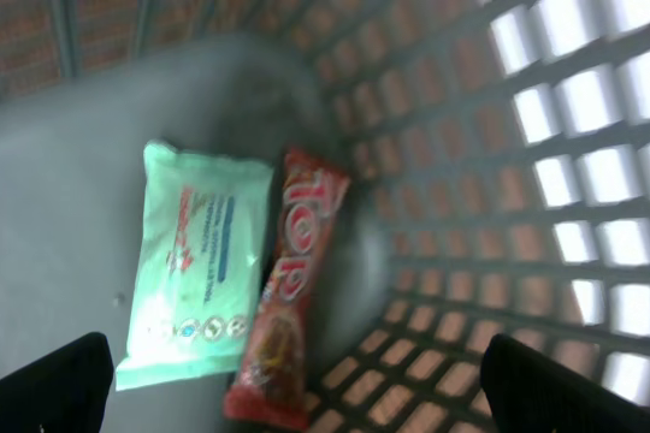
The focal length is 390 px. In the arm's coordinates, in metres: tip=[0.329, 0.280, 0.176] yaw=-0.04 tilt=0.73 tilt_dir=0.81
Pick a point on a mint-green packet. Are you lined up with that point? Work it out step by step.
Mint-green packet: pixel (199, 274)
Where the gripper would land if it went straight down: (164, 290)
Error right in the picture ≈ 0.019 m
Error up in the picture ≈ 0.008 m
Picture right, in the arm's axes = (cos(yaw), sin(yaw)) = (cos(-0.04), sin(-0.04)) = (0.999, -0.040)
Picture up, in the arm's axes = (-sin(yaw), cos(yaw)) = (0.040, 0.999)
Move = error right · picture right + error up · picture up = 0.019 · (0.999, -0.040) + 0.008 · (0.040, 0.999) = (0.019, 0.007) m
Target = tip + move = (0.329, 0.280) + (0.019, 0.007) = (0.348, 0.287) m
Distance to move = √(0.019² + 0.007²) = 0.02025 m
Lined up (within 0.02 m)? 0.02025 ≥ 0.02, so no
